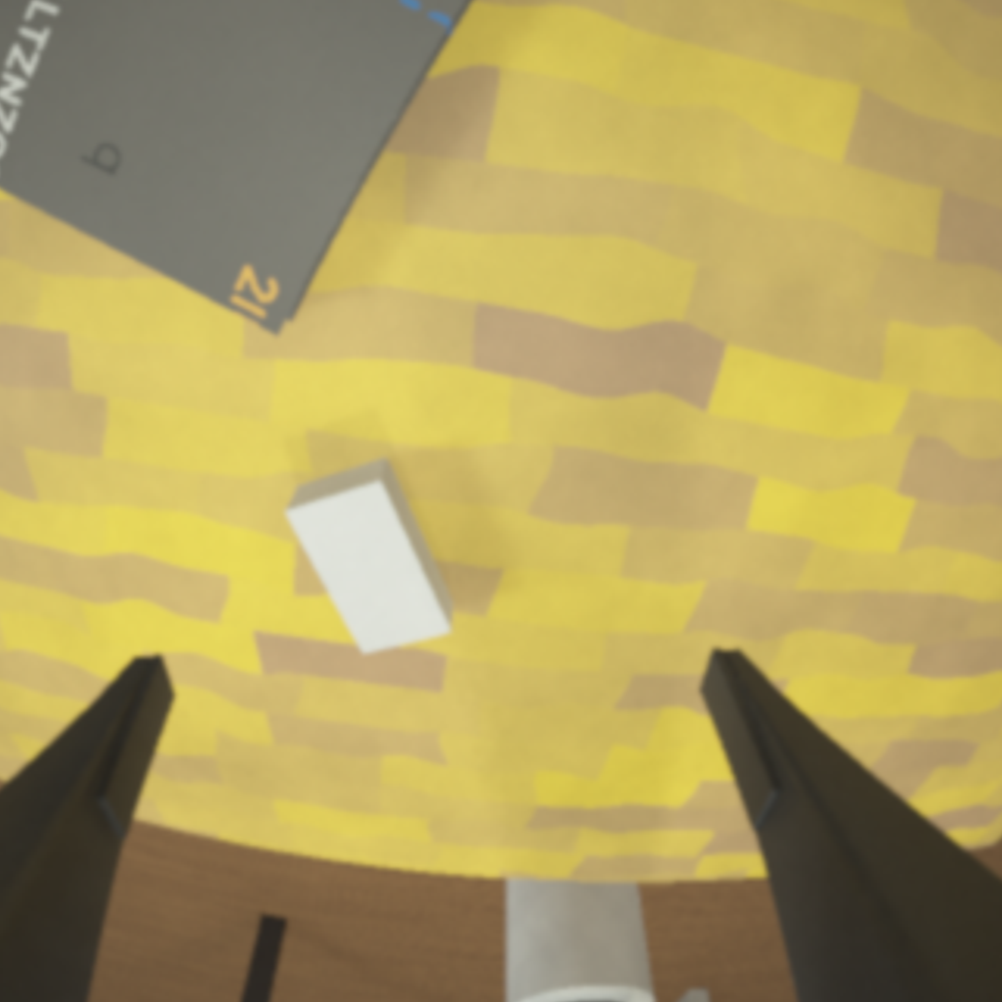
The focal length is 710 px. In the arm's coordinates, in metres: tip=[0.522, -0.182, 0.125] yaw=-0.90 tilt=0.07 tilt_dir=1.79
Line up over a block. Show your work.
Block: at (373, 557)
Where the gripper would land: (459, 385)
Error right in the image ≈ -0.023 m
Error up in the image ≈ -0.045 m
Image right, in the arm's axes = (cos(yaw), sin(yaw)) = (cos(-0.90), sin(-0.90)) = (0.622, -0.783)
Image up, in the arm's axes = (-sin(yaw), cos(yaw)) = (0.783, 0.622)
Move = error right × image right + error up × image up = -0.023 × (0.622, -0.783) + (-0.045) × (0.783, 0.622) = (-0.050, -0.010) m
New position = tip + move = (0.522, -0.182) + (-0.050, -0.010) = (0.472, -0.192) m
Distance to move = √((-0.050)² + (-0.010)²) = 0.051 m
Lined up to begin with (within 0.02 m)? 0.051 ≥ 0.02, so no
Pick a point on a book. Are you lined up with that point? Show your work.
Book: at (148, 60)
Where the gripper would land: (459, 385)
Error right in the image ≈ -0.073 m
Error up in the image ≈ 0.088 m
Image right, in the arm's axes = (cos(yaw), sin(yaw)) = (cos(-0.90), sin(-0.90)) = (0.622, -0.783)
Image up, in the arm's axes = (-sin(yaw), cos(yaw)) = (0.783, 0.622)
Move = error right × image right + error up × image up = -0.073 × (0.622, -0.783) + 0.088 × (0.783, 0.622) = (0.023, 0.112) m
New position = tip + move = (0.522, -0.182) + (0.023, 0.112) = (0.545, -0.070) m
Distance to move = √(0.023² + 0.112²) = 0.114 m
Lined up (within 0.02 m)? 0.114 ≥ 0.02, so no
